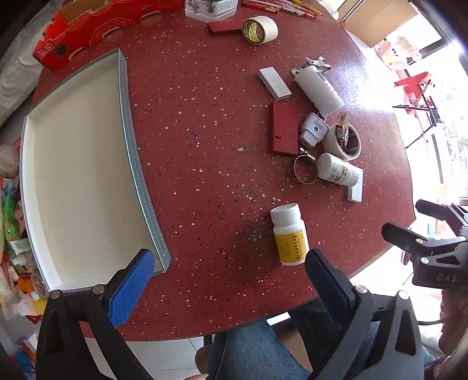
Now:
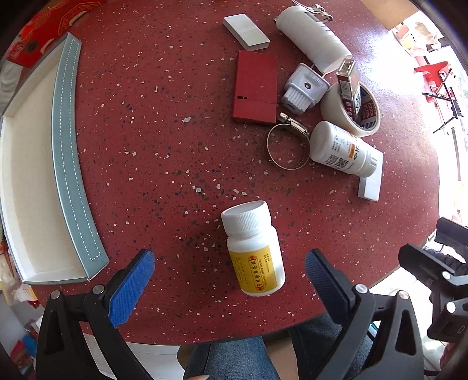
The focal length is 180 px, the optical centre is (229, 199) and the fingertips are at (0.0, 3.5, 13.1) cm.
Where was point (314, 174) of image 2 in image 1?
[319, 186]
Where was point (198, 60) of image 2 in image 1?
[244, 104]
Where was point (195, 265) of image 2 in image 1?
[246, 252]
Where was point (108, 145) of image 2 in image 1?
[175, 162]
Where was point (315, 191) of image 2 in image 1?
[320, 197]
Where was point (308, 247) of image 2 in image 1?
[318, 235]
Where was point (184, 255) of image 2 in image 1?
[239, 245]
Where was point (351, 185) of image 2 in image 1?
[342, 192]
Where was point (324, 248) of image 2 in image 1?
[328, 235]
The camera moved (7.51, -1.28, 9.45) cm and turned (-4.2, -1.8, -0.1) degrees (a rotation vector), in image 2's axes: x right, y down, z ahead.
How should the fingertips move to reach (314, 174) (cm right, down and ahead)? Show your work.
Match in image 1: (319, 186)
Lens distortion: too large to triangulate
Depth ≈ 19.3 cm
Right of the camera ≈ 10.0 cm
Down from the camera ≈ -2.9 cm
From the fingertips = (right, down, depth) - fingertips = (10.0, -2.9, 19.3) - (0.0, 3.5, 13.1) = (10.0, -6.4, 6.2) cm
Would the fingertips close on that exact spot? no
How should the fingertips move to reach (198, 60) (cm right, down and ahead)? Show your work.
Match in image 1: (244, 104)
Lens distortion: too large to triangulate
Depth ≈ 17.7 cm
Right of the camera ≈ -3.9 cm
Down from the camera ≈ -17.8 cm
From the fingertips = (right, down, depth) - fingertips = (-3.9, -17.8, 17.7) - (0.0, 3.5, 13.1) = (-3.9, -21.3, 4.6) cm
Would the fingertips close on that exact spot? no
